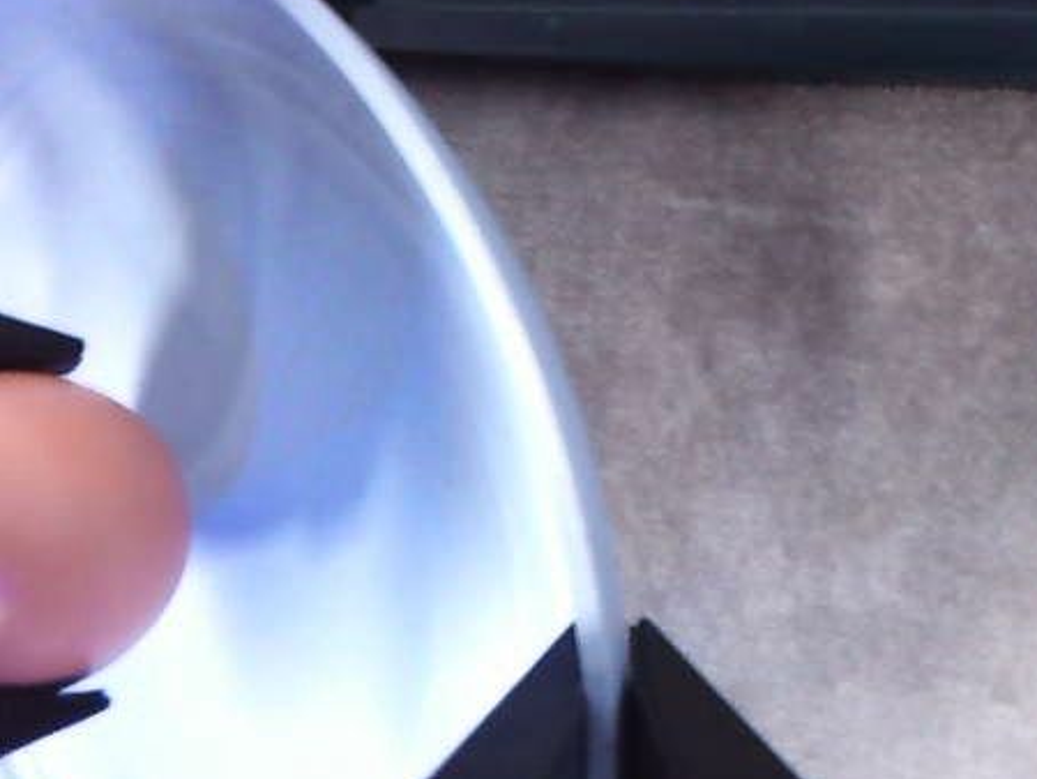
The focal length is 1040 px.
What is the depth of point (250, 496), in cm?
16.8
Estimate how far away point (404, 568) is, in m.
0.15
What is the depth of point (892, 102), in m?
0.18
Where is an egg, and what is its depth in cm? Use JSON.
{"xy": [12, 526], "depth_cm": 13.8}
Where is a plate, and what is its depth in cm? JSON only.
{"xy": [429, 314], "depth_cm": 14.0}
